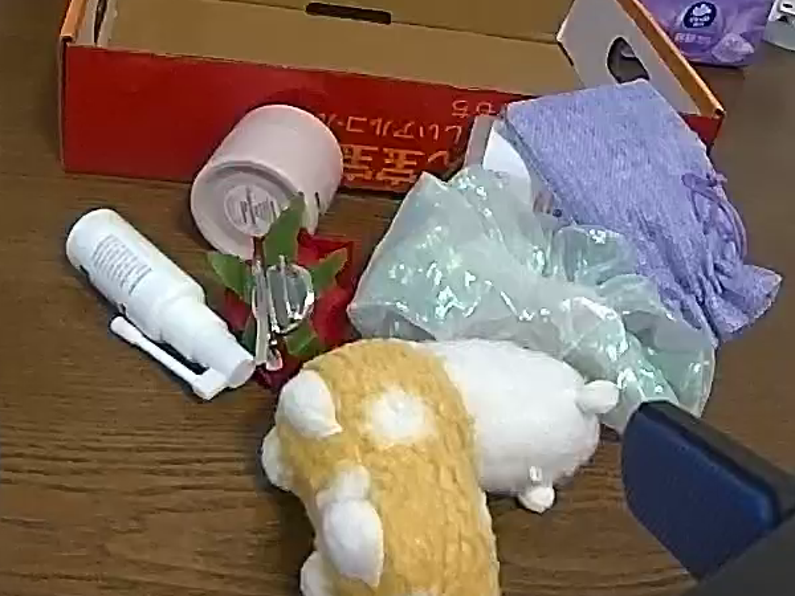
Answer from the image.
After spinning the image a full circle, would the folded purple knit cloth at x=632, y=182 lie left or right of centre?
Right
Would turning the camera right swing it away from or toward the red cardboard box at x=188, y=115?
Away from
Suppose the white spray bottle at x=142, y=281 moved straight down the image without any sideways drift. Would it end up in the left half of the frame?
Yes
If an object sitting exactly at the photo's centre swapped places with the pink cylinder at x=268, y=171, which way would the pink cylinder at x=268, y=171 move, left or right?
Right
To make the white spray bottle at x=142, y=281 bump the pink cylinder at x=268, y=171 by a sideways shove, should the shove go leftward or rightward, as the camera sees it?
Rightward
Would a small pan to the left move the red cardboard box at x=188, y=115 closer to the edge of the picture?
No
